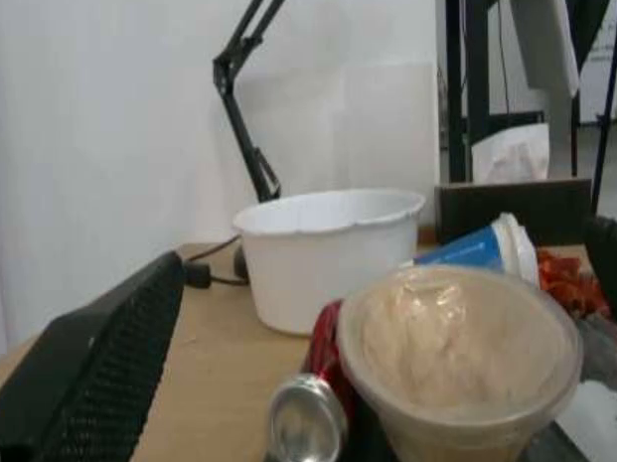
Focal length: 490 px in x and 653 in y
From the camera, how far is the spot at pixel (383, 146) in cm? 80.1cm.
From the camera, how far is the spot at pixel (383, 64) in cm? 83.0cm.
From the camera, how far is the tabletop at (201, 421) in cm? 38.1cm.
From the camera, how far is the spot at pixel (239, 324) in cm? 56.0cm.
From the camera, how far is the spot at pixel (512, 235) in cm? 42.5cm.
From the camera, how far is the spot at pixel (64, 435) in cm? 7.2cm.
how far past the spot at pixel (386, 224) is the spot at pixel (153, 111), depth-wise
(Unit: cm) 45.5cm.
